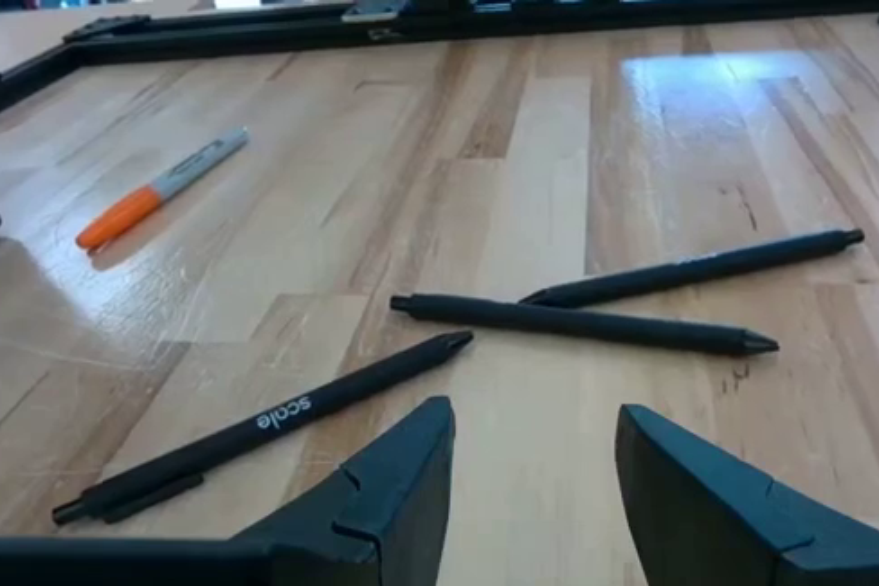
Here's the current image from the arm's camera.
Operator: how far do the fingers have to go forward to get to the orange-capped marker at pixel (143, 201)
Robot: 0.234m.
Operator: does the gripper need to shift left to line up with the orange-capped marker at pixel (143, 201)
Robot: Yes.
